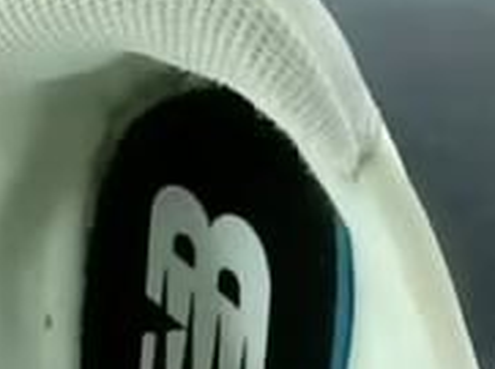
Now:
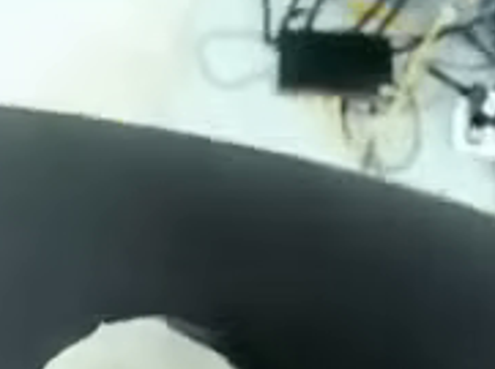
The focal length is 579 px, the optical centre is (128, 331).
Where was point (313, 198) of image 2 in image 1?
out of view
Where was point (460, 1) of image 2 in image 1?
out of view
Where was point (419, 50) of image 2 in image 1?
out of view
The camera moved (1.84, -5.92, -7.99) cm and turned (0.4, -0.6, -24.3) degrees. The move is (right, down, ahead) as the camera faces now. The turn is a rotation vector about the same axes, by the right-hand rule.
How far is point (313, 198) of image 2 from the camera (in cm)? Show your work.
Match in image 1: out of view, so can't triangulate
Depth ≈ 23.7 cm
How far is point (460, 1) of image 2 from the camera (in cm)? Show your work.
Match in image 1: out of view, so can't triangulate
Depth ≈ 73.5 cm
